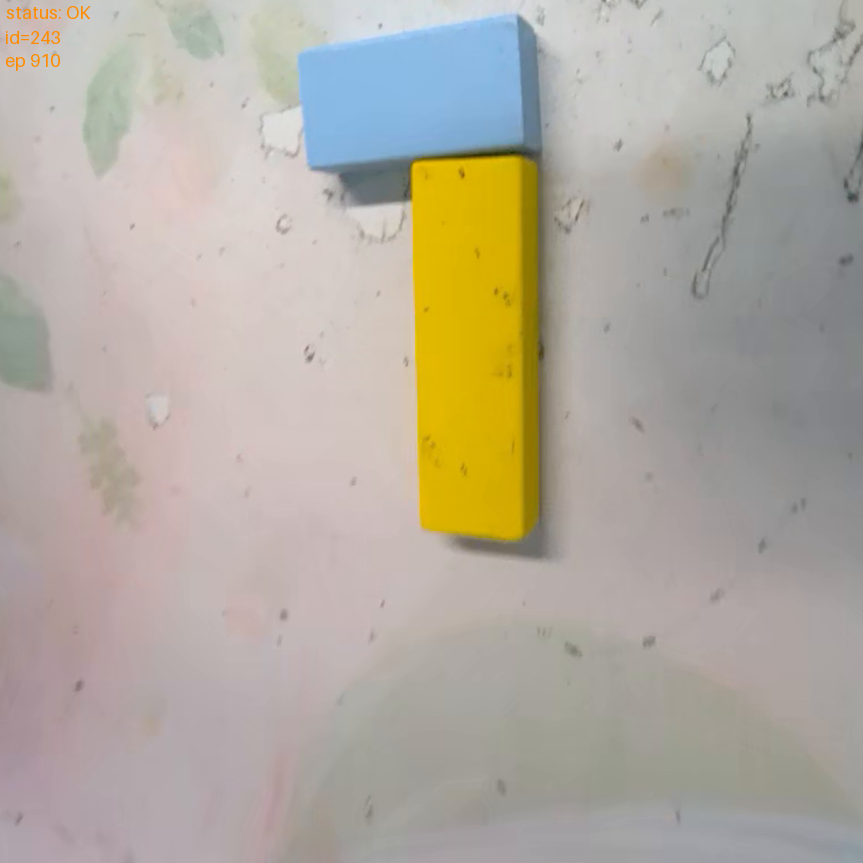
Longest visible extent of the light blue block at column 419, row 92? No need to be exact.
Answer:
6 centimetres
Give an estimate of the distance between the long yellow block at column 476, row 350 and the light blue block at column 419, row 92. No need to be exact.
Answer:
6 centimetres
